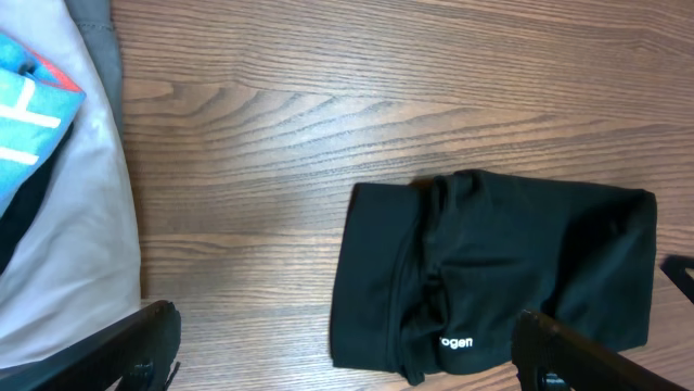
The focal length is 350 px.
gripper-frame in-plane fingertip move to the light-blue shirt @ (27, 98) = 0.151 m left / 0.041 m up.
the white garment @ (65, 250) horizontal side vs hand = Left.
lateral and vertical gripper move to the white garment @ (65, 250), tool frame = 0.180 m left / 0.057 m down.
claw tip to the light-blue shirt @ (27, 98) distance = 0.185 m.
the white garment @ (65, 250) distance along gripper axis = 0.114 m.
